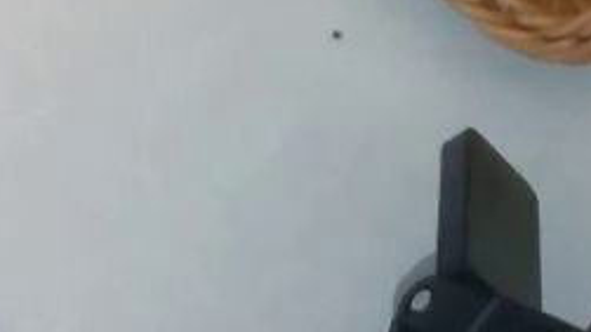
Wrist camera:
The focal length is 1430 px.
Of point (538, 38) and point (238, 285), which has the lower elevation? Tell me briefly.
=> Point (238, 285) is lower.
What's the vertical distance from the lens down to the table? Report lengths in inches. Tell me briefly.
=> It's 14.8 inches up.
